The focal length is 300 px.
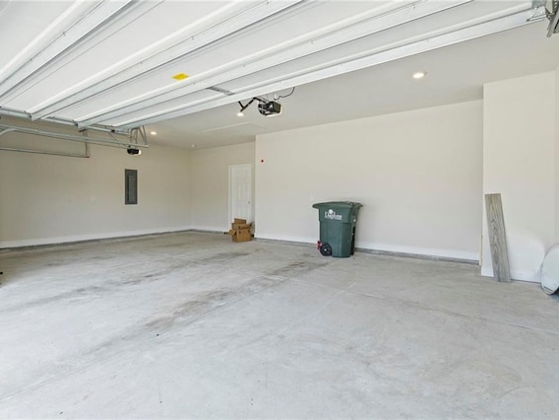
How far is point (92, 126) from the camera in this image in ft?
16.6

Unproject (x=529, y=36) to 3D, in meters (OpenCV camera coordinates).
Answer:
(2.58, -1.79, 3.18)

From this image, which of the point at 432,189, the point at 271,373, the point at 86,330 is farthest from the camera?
the point at 432,189

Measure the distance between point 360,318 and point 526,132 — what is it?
366cm

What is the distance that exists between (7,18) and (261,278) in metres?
3.75

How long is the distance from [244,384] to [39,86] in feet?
12.0

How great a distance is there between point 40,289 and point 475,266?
662cm

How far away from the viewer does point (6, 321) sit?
281 centimetres

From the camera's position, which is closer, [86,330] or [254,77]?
[86,330]

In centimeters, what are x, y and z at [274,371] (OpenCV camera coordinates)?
(-4, 111, 206)

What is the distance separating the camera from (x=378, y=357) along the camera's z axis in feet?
7.47

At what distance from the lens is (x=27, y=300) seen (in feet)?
11.2

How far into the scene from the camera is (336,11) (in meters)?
2.06

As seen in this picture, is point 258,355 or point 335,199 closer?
point 258,355

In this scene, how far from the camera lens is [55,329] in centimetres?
265

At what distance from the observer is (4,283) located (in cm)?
407

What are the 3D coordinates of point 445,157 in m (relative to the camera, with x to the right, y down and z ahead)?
(3.05, -0.97, 5.62)

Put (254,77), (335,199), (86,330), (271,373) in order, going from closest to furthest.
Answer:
1. (271,373)
2. (86,330)
3. (254,77)
4. (335,199)

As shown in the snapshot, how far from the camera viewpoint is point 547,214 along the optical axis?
4.21 m

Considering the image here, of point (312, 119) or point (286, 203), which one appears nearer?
point (312, 119)

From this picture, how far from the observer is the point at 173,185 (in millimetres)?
9918

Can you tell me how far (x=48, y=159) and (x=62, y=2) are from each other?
6668 millimetres

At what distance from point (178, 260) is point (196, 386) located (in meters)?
4.02
